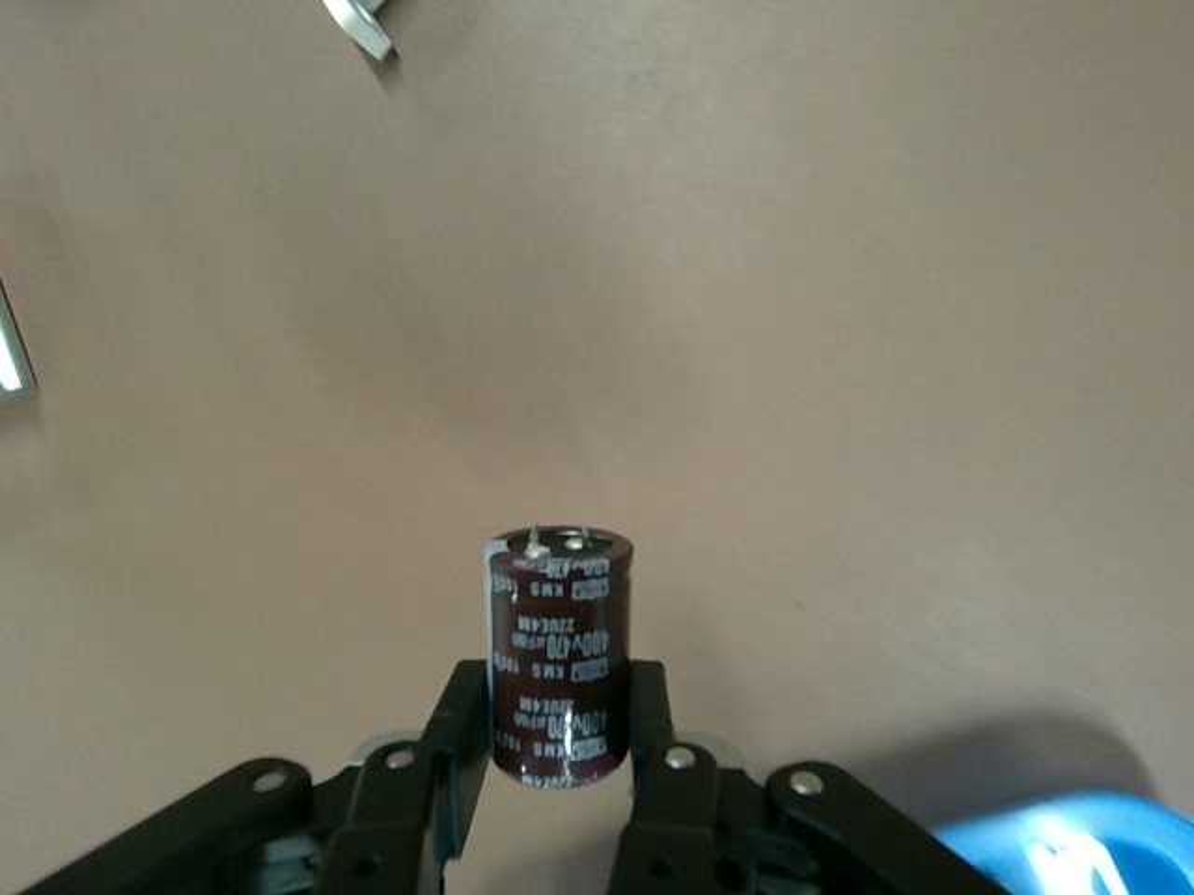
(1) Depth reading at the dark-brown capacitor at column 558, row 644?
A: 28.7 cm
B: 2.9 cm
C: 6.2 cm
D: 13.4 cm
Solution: D
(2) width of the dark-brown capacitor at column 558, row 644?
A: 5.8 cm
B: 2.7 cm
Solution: B
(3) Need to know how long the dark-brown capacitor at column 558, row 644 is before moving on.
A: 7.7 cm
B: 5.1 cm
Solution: B
